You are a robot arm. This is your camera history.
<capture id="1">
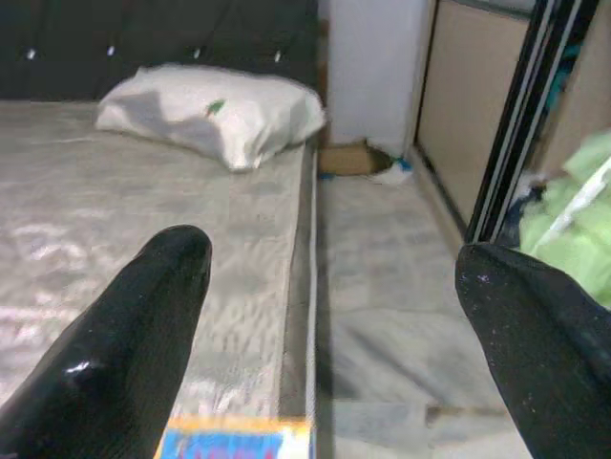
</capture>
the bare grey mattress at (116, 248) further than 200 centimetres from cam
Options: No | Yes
No
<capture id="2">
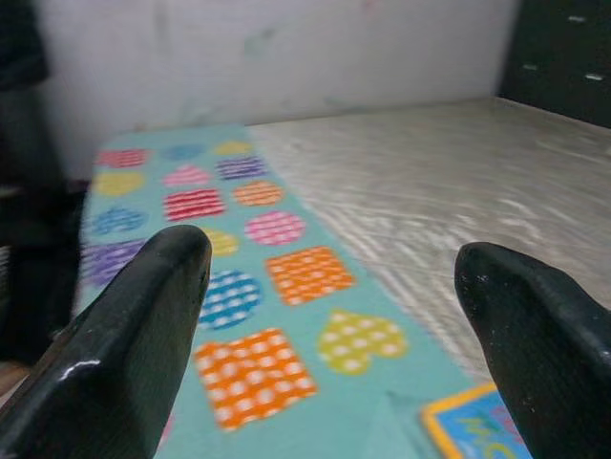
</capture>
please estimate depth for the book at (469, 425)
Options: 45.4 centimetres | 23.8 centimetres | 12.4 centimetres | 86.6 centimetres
45.4 centimetres
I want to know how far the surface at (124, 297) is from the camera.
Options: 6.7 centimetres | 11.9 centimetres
6.7 centimetres
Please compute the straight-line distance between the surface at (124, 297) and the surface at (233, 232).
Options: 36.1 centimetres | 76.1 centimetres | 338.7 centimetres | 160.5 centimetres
76.1 centimetres
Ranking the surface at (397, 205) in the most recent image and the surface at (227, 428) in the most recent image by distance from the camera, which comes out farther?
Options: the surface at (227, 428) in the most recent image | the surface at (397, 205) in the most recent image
the surface at (397, 205) in the most recent image
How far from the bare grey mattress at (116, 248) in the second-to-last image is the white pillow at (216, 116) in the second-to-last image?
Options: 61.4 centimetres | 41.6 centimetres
41.6 centimetres
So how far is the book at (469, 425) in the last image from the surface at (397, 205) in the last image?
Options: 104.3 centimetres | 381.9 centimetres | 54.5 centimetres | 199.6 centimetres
54.5 centimetres
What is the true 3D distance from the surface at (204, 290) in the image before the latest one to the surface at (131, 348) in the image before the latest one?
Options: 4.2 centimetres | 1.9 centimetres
4.2 centimetres
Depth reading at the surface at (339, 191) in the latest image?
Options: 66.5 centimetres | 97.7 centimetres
97.7 centimetres
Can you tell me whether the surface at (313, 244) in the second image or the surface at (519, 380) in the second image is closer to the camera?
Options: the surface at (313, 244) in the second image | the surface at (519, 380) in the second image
the surface at (519, 380) in the second image
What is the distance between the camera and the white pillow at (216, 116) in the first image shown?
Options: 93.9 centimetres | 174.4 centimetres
93.9 centimetres
